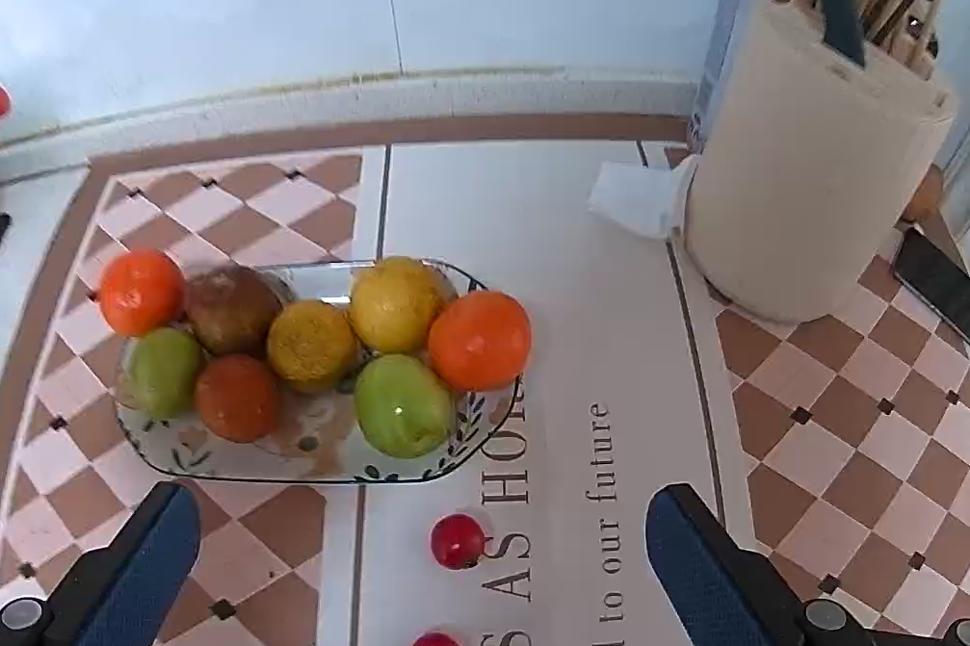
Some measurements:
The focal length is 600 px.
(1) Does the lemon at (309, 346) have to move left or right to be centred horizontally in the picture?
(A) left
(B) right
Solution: (B)
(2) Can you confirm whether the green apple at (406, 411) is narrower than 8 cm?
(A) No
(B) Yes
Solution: (B)
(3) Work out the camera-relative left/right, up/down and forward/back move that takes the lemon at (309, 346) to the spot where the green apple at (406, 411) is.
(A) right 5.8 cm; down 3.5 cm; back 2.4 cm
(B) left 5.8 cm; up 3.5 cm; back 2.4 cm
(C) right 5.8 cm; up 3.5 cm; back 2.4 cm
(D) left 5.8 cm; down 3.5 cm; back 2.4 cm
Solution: (A)
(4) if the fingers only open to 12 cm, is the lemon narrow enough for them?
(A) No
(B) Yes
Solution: (B)
